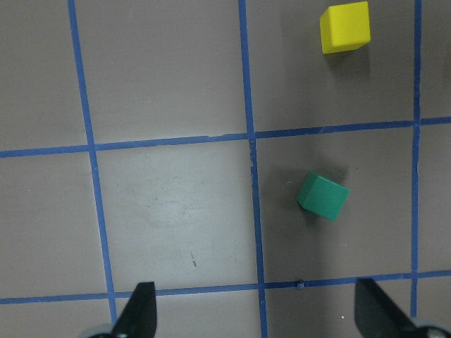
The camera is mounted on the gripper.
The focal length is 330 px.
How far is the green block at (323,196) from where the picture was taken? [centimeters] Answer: 44.5 centimeters
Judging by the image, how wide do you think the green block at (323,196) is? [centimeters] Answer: 6.3 centimeters
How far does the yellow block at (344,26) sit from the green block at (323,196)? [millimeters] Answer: 221 millimeters
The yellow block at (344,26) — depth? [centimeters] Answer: 41.3 centimeters
